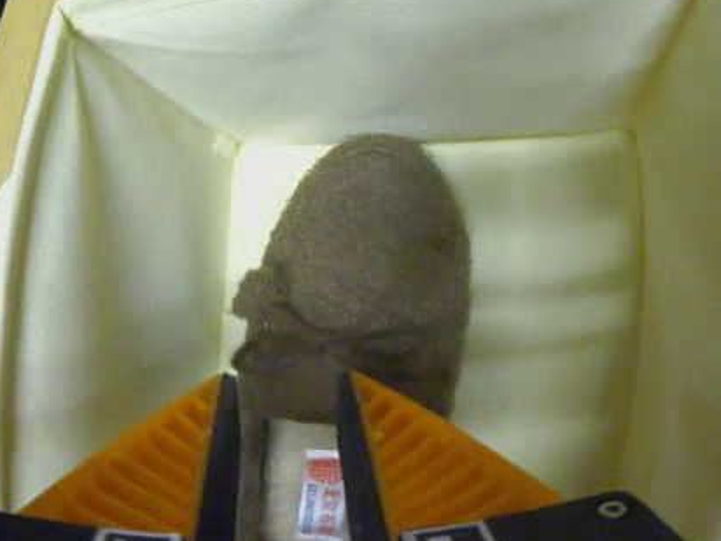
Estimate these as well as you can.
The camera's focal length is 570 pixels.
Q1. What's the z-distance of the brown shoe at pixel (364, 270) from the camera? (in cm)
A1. about 21.5cm

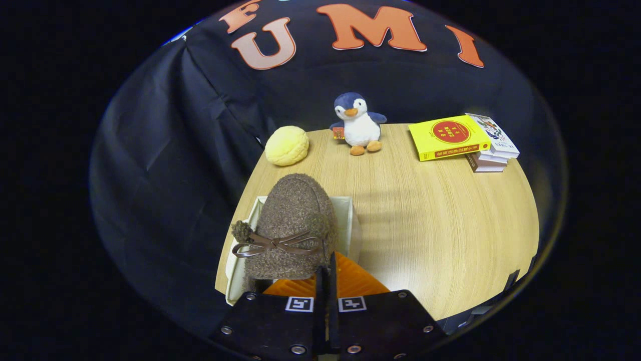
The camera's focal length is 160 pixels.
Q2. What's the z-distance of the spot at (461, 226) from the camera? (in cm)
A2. about 30.0cm

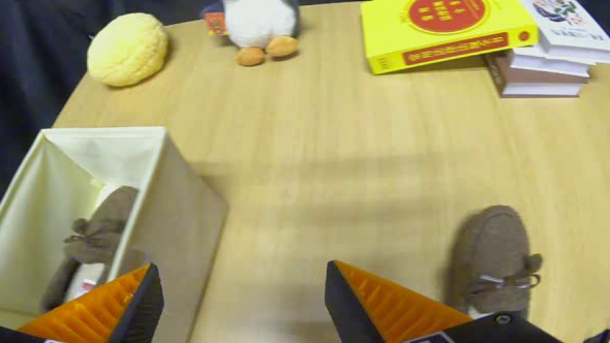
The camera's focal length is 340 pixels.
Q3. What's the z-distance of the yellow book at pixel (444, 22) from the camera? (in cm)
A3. about 42.3cm

